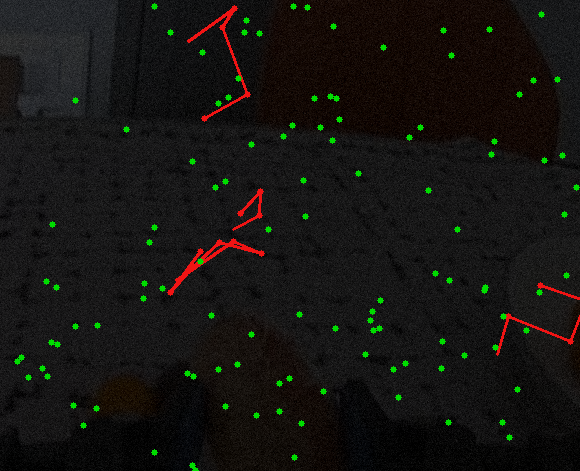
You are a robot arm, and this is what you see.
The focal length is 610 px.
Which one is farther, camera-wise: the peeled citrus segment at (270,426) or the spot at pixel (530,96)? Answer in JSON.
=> {"answer": "spot at pixel (530,96)"}
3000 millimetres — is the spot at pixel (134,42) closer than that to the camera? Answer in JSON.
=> {"answer": true}
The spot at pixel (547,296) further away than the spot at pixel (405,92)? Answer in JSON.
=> {"answer": false}
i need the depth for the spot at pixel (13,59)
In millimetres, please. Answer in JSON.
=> {"answer_mm": 1434}
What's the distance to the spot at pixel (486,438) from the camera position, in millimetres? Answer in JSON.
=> {"answer_mm": 237}
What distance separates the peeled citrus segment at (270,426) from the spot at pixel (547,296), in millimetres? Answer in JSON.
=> {"answer_mm": 229}
